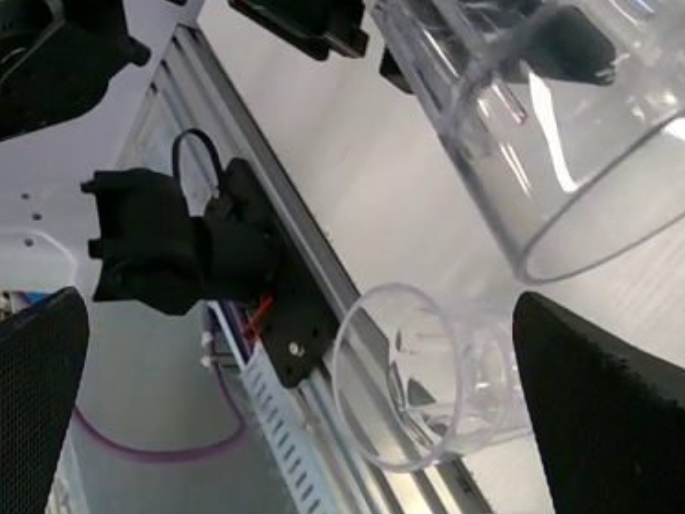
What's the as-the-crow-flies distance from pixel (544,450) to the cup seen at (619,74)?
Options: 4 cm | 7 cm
7 cm
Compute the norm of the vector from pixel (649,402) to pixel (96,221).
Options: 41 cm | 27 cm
41 cm
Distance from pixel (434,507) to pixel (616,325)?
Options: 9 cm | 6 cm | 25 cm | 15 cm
15 cm
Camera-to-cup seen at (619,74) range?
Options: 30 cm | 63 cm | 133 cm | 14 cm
14 cm
